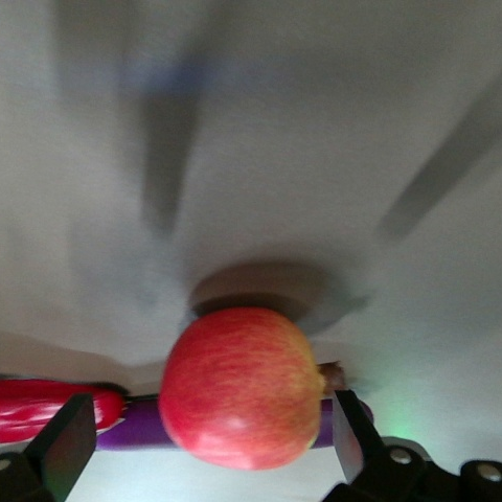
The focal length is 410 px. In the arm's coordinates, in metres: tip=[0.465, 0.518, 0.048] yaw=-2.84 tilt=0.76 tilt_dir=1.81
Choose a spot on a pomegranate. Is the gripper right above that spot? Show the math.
Pomegranate: at (242, 387)
Spot straight below the gripper: (216, 387)
Offset right in the picture: about 0.011 m
Offset up in the picture: about 0.002 m
Picture right, in the arm's axes = (cos(yaw), sin(yaw)) = (cos(-2.84), sin(-2.84)) = (-0.955, -0.297)
Picture up, in the arm's axes = (-sin(yaw), cos(yaw)) = (0.297, -0.955)
Move = offset right * picture right + offset up * picture up = 0.011 * (-0.955, -0.297) + 0.002 * (0.297, -0.955) = (-0.010, -0.005) m
Goal = tip + move = (0.465, 0.518) + (-0.010, -0.005) = (0.455, 0.513) m
Length of the move = sqrt((-0.010)^2 + (-0.005)^2) = 0.011 m
Lined up (within 0.02 m)? 0.011 < 0.02, so yes
